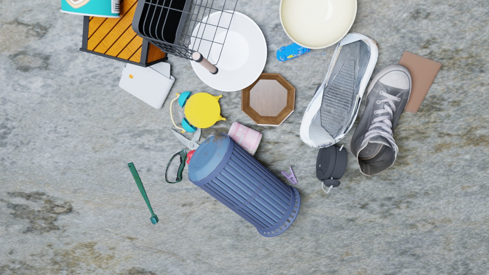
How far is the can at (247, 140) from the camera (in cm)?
84.1
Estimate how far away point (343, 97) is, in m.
0.75
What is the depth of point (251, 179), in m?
0.73
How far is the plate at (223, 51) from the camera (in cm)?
79.0
